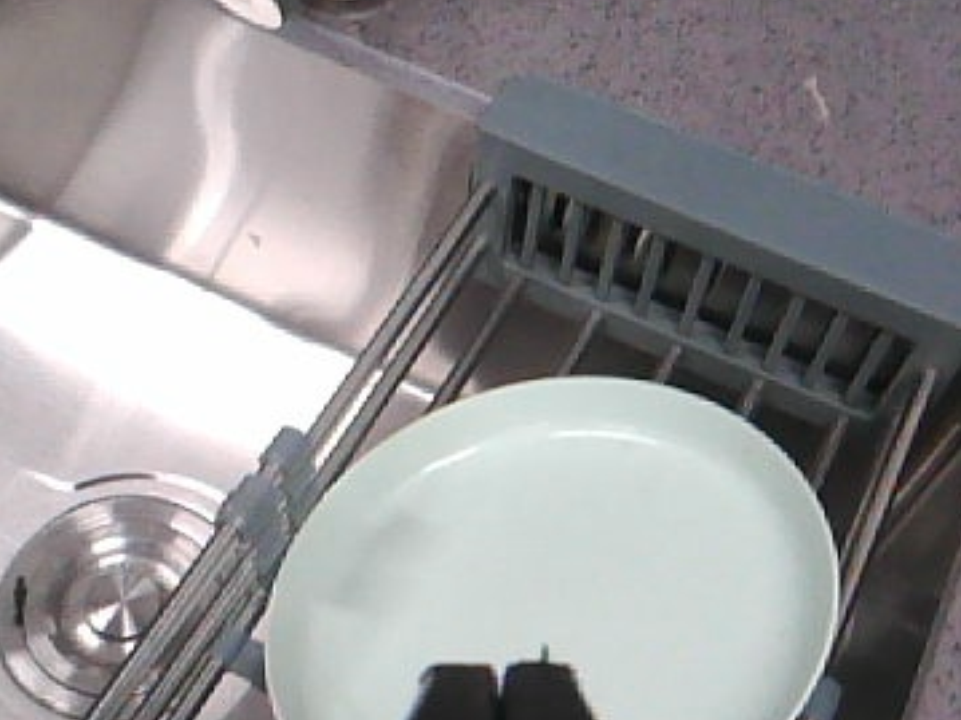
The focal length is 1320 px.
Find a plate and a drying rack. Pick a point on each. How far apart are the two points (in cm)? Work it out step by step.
Plate: pixel (608, 525), depth ≈ 45.4 cm
Drying rack: pixel (694, 268), depth ≈ 50.1 cm
Difference in the image plane ≈ 10.1 cm
Depth difference = 50.1 - 45.4 = 4.7 cm
Distance = √(difference in the image plane² + depth difference²) = √(10.1² + 4.7²) = 11.1 cm
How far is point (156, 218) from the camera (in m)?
0.66
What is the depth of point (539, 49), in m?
0.51
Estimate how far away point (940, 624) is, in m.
0.40
